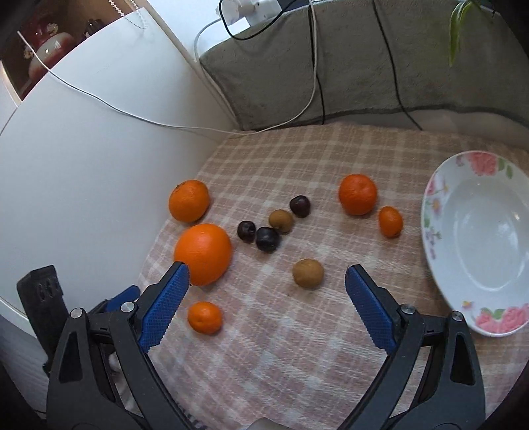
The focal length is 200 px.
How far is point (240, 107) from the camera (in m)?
0.395
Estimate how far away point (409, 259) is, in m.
0.145
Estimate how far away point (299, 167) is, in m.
0.278
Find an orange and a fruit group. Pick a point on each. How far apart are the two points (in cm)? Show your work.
Orange: pixel (202, 247), depth ≈ 20.0 cm
Fruit group: pixel (190, 197), depth ≈ 29.5 cm
Offset across the image ≈ 7.5 cm
Depth offset = 29.5 - 20.0 = 9.5 cm
Total distance = √(offset across the image² + depth offset²) = √(7.5² + 9.5²) = 12.1 cm
